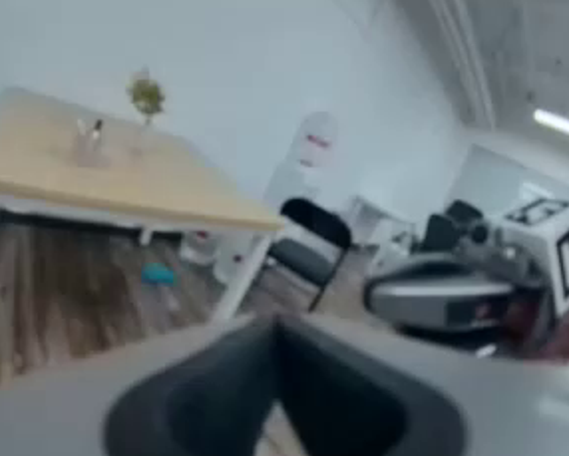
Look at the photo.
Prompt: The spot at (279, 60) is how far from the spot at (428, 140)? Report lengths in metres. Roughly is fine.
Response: 3.1 metres

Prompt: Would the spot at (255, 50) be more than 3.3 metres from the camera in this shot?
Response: no

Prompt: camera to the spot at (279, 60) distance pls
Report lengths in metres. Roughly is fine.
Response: 1.9 metres

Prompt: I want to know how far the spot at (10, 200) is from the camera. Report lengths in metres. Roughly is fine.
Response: 0.5 metres

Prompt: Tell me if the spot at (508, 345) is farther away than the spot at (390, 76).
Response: no

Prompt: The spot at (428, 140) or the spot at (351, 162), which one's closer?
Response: the spot at (351, 162)

